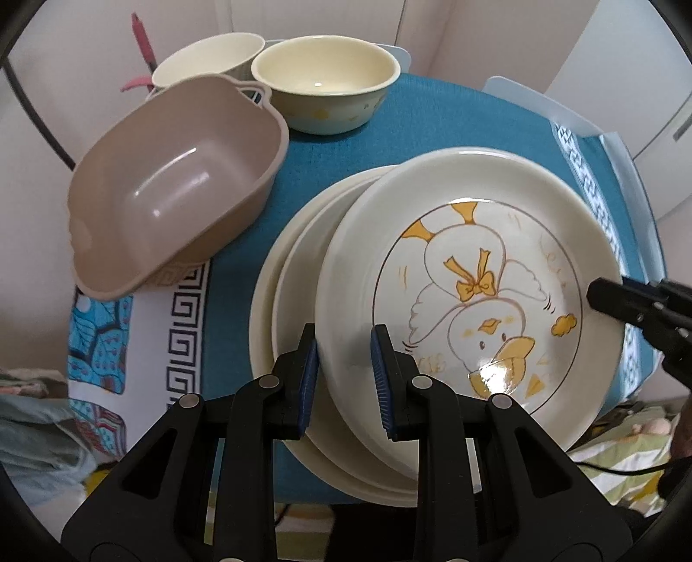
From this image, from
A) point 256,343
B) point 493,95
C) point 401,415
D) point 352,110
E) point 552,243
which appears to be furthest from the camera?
point 493,95

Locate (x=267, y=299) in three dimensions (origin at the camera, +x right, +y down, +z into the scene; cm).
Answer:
(-3.3, 1.1, 10.7)

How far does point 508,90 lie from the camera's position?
0.715 ft

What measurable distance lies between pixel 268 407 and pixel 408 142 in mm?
193

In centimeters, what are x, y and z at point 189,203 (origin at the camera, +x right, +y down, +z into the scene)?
(-10.6, -4.6, 15.1)

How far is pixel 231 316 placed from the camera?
0.462 feet

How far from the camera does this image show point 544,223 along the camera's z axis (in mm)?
125

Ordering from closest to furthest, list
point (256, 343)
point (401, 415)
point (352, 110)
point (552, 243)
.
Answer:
point (401, 415) < point (256, 343) < point (552, 243) < point (352, 110)

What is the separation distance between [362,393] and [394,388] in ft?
0.10

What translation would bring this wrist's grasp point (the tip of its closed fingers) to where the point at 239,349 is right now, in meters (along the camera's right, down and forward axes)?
(-0.060, 0.008, 0.004)

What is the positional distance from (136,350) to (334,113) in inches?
7.91

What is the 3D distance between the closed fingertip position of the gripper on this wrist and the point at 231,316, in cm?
6.8

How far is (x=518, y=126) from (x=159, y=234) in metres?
0.35

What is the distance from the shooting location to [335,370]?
9.3 cm

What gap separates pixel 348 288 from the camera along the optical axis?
0.366ft

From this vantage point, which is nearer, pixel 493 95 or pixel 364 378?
pixel 364 378

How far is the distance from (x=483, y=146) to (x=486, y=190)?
98 mm

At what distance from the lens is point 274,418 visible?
0.06 meters

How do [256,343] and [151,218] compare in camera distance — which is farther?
[151,218]

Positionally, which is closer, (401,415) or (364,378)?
(401,415)

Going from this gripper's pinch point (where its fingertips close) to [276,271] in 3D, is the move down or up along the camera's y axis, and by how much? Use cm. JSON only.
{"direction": "up", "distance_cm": 3.5}

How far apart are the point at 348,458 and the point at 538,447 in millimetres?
75

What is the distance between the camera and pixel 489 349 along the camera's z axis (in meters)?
0.12

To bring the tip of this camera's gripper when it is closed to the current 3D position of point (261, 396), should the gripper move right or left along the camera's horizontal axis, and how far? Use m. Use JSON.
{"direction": "left", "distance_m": 0.024}

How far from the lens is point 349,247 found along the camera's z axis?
10.9cm

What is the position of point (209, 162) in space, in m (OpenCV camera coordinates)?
(-0.098, -0.078, 0.158)

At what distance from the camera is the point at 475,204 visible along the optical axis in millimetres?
133
